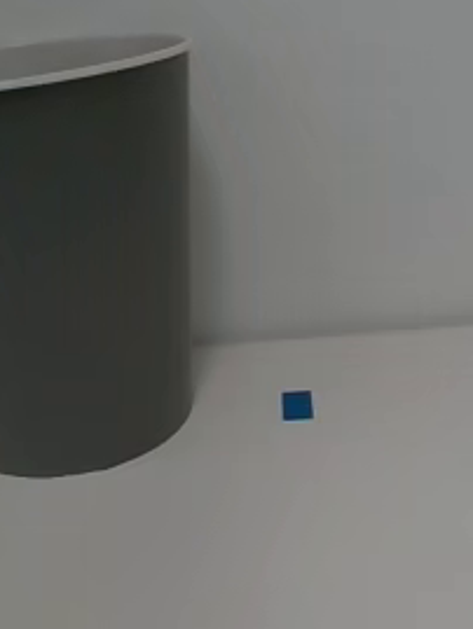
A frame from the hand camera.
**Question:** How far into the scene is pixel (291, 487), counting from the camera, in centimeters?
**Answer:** 50.3 centimeters

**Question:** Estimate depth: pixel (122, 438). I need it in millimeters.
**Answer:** 545 millimeters

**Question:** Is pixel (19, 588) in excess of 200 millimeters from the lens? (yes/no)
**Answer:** yes

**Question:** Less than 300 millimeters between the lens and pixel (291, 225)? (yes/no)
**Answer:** no

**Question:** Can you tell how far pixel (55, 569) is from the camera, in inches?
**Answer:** 18.1 inches

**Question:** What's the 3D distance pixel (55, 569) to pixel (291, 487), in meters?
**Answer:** 0.134 meters

